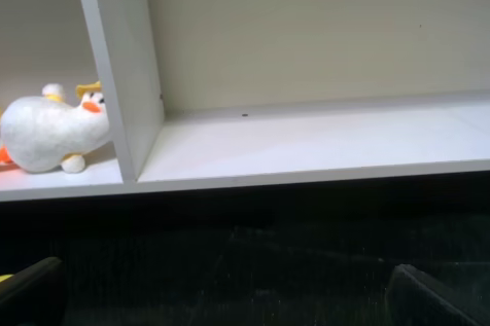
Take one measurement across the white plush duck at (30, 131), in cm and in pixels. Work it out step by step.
True size ≈ 7.3 cm
Opposite edges: (28, 97), (33, 172)
Apparent size = √((33 − 28)² + (172 − 97)²) = 75 px
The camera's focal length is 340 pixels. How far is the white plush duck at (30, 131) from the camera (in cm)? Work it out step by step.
Depth = focal length × true size ÷ apparent size = 340 × 7.3 ÷ 75 = 33.1 cm
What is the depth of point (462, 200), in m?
0.382
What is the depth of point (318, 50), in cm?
45.6
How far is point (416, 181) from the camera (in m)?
0.414
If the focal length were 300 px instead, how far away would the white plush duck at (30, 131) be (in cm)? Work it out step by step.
Depth = focal length × true size ÷ apparent size = 300 × 7.3 ÷ 75 = 29.2 cm
